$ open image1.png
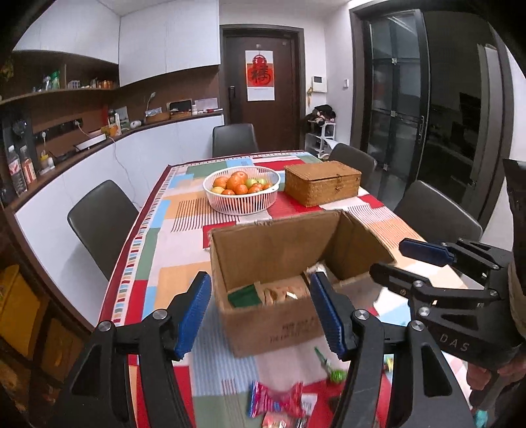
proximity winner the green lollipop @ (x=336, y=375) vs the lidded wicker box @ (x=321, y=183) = The green lollipop
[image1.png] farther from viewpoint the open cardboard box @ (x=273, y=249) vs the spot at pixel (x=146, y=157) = The spot at pixel (x=146, y=157)
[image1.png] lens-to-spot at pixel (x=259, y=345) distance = 24.4 cm
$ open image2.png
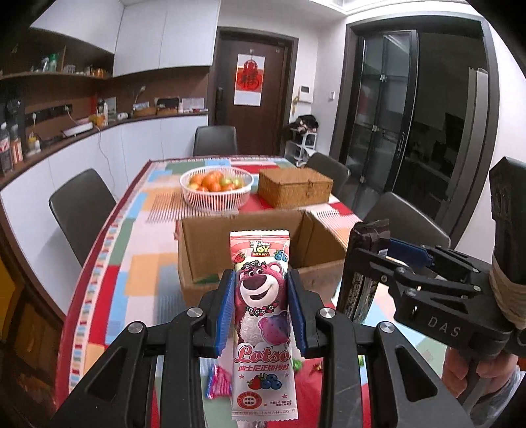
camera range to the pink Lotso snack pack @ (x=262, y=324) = 10.2 cm
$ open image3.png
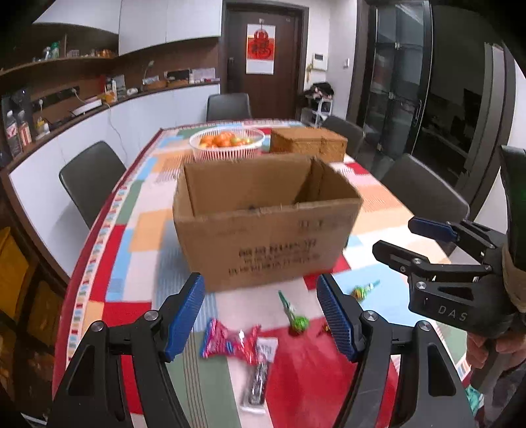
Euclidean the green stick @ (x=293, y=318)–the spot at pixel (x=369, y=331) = 22.2 cm
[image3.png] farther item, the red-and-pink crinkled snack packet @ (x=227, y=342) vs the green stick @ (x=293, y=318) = The green stick
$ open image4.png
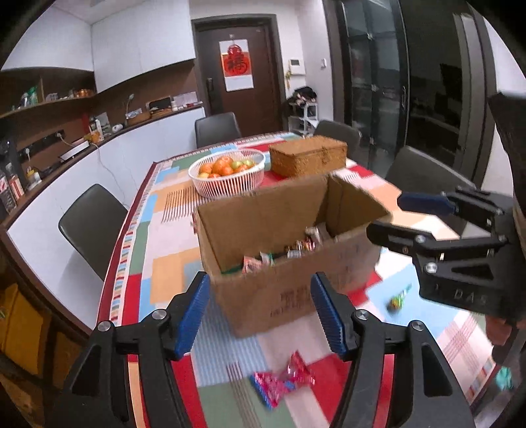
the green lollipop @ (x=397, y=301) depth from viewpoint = 24.7 cm
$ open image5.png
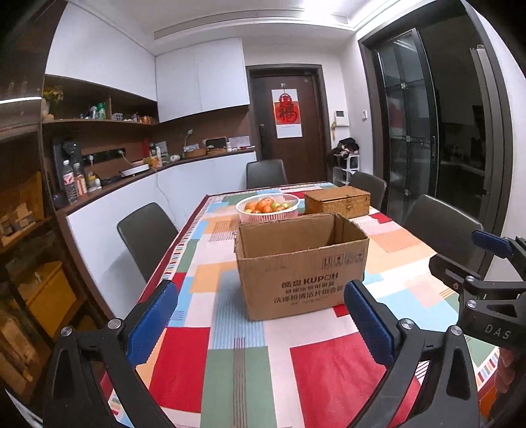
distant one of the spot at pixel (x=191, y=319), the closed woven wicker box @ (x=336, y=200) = The closed woven wicker box @ (x=336, y=200)
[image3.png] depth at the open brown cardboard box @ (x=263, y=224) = 21.6 cm
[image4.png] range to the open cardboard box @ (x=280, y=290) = 20.7 cm
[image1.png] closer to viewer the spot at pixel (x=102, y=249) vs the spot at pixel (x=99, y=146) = The spot at pixel (x=102, y=249)
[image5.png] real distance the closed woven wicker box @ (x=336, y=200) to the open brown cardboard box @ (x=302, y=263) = 47.6 cm
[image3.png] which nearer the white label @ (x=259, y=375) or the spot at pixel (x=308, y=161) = The white label @ (x=259, y=375)
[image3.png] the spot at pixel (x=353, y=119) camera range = 170.2 cm
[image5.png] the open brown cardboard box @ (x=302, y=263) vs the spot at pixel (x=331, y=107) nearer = The open brown cardboard box @ (x=302, y=263)
